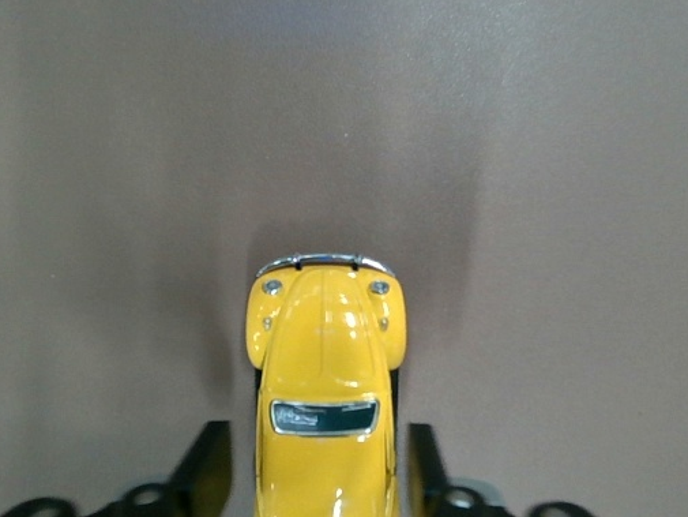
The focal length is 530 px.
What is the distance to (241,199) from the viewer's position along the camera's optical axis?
164mm

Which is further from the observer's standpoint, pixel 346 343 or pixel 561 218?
pixel 561 218

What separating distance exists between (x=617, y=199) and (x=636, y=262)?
2.2 centimetres

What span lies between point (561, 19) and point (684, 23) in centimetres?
3.9

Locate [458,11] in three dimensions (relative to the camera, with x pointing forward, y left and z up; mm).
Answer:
(157, -35, 74)

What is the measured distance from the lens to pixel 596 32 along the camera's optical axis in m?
0.16

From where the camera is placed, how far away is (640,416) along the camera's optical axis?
0.582 ft

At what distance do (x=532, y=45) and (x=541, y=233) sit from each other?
5.8 cm

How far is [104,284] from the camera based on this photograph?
166mm

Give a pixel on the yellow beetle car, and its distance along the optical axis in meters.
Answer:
(324, 394), 0.142 meters

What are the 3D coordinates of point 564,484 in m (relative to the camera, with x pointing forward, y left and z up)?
(0.180, -0.077, -0.079)

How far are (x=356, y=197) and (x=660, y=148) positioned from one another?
0.10 metres

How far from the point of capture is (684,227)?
0.552 feet

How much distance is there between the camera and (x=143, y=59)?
0.16m

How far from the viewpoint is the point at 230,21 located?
0.512 ft

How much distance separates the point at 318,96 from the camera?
0.16 metres

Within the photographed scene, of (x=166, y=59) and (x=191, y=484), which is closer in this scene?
(x=191, y=484)
